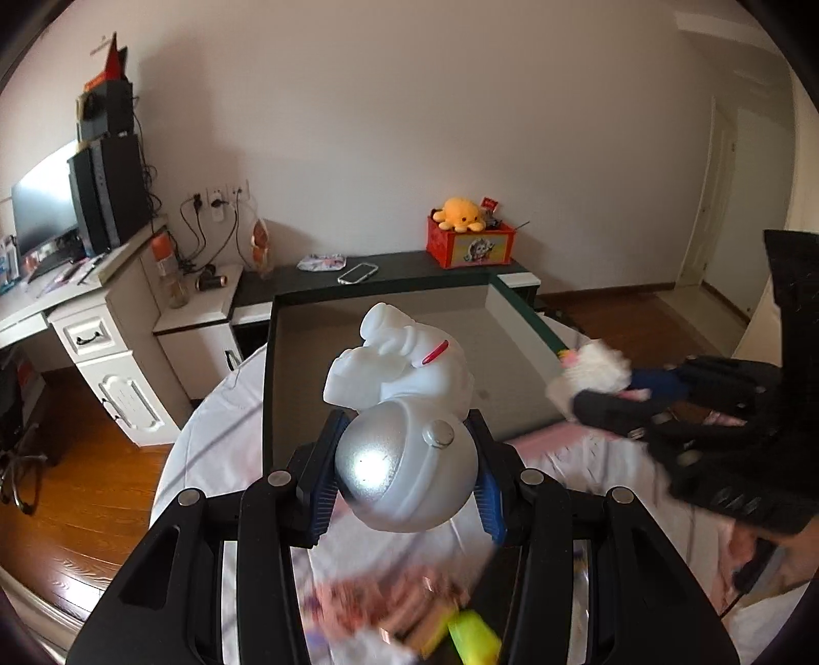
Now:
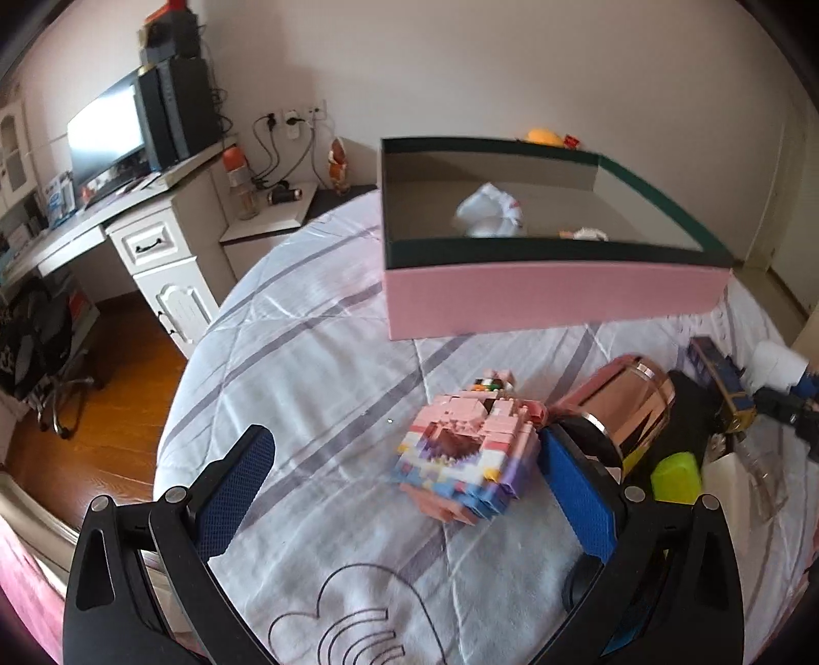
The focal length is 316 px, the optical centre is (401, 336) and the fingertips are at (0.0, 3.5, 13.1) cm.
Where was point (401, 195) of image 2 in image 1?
[294, 348]
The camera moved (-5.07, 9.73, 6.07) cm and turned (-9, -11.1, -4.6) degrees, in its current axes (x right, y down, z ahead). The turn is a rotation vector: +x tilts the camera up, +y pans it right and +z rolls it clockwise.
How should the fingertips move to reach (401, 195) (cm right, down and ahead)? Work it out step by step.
Match in image 1: (294, 348)
Lens distortion: too large to triangulate
Depth by eye ≈ 29.1 cm
Right of the camera ≈ 0.0 cm
Down from the camera ≈ -14.0 cm
From the fingertips = (right, down, depth) − fingertips = (0.0, -14.0, 29.1) − (0.0, 3.5, 13.1) = (0.0, -17.5, 16.0) cm
Would closing now pinch that exact spot? no
